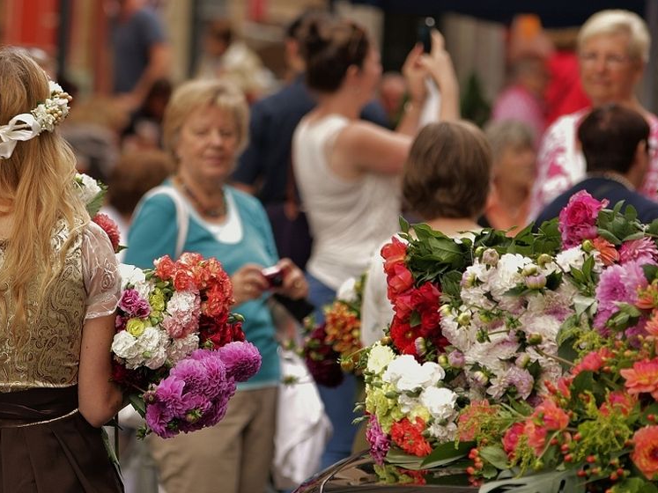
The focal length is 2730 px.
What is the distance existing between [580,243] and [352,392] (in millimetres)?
5143

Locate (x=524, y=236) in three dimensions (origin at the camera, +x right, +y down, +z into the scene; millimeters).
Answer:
(529, -27, 7386)

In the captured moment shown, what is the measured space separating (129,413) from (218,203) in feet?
3.54

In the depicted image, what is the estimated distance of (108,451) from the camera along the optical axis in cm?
781

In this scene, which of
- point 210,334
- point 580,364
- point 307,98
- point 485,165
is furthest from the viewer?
point 307,98

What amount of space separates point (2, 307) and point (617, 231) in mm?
1615

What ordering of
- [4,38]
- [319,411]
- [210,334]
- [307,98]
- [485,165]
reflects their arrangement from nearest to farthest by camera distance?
1. [210,334]
2. [485,165]
3. [319,411]
4. [307,98]
5. [4,38]

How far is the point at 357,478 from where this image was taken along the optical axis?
7.01 meters

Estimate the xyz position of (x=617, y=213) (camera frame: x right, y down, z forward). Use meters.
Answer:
(0.74, -0.08, 7.01)

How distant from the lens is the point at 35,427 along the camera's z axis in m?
7.41

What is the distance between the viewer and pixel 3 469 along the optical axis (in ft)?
24.0

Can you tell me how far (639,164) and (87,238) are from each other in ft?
13.4

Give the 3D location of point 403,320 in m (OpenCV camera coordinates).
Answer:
(0.20, 0.20, 7.45)

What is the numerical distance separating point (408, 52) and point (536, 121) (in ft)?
3.88

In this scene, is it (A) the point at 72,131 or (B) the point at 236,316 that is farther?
(A) the point at 72,131

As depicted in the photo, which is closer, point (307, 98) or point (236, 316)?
point (236, 316)

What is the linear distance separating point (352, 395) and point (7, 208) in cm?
496

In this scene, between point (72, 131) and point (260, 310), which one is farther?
point (72, 131)

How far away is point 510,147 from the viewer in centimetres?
1504

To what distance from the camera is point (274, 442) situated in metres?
11.3

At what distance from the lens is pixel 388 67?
891 inches

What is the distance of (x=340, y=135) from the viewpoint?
41.0ft

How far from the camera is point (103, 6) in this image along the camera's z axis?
30080 mm
